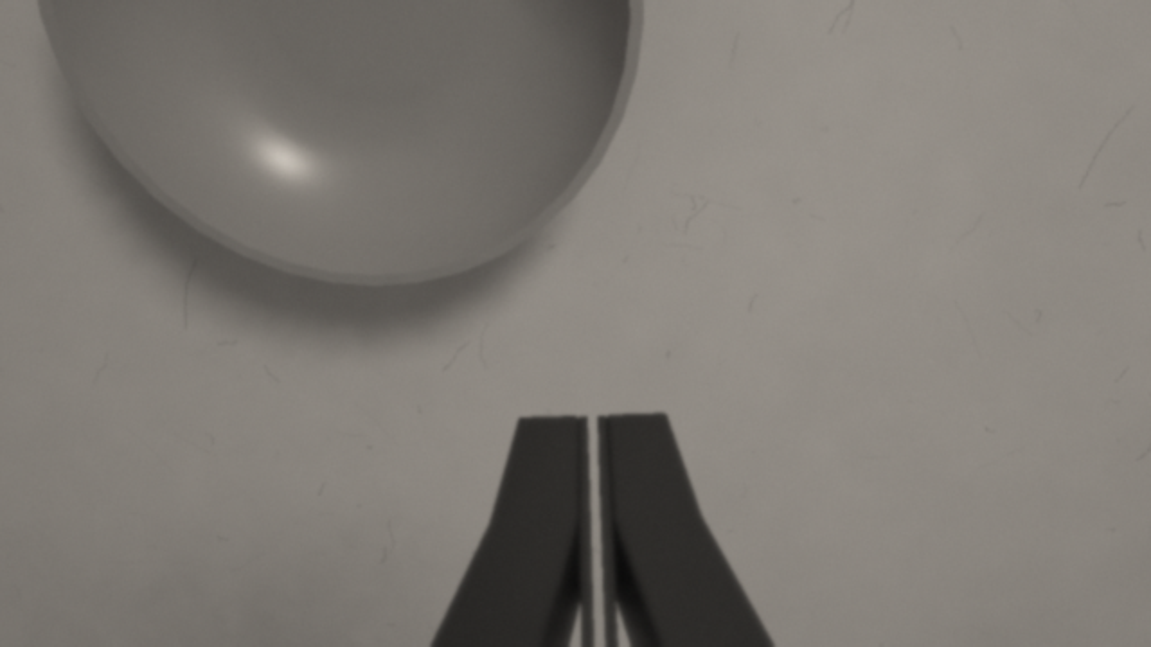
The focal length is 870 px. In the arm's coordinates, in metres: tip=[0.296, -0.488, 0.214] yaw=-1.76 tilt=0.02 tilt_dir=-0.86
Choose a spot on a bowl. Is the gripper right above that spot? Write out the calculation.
Bowl: at (355, 119)
Spot straight below the gripper: (576, 141)
Offset right in the image ≈ -0.058 m
Offset up in the image ≈ 0.001 m
Image right, in the arm's axes = (cos(yaw), sin(yaw)) = (cos(-1.76), sin(-1.76)) = (-0.188, -0.982)
Image up, in the arm's axes = (-sin(yaw), cos(yaw)) = (0.982, -0.188)
Move = offset right × image right + offset up × image up = -0.058 × (-0.188, -0.982) + 0.001 × (0.982, -0.188) = (0.012, 0.057) m
New position = tip + move = (0.296, -0.488) + (0.012, 0.057) = (0.308, -0.431) m
Distance to move = √(0.012² + 0.057²) = 0.058 m
Lined up (within 0.02 m)? 0.058 ≥ 0.02, so no
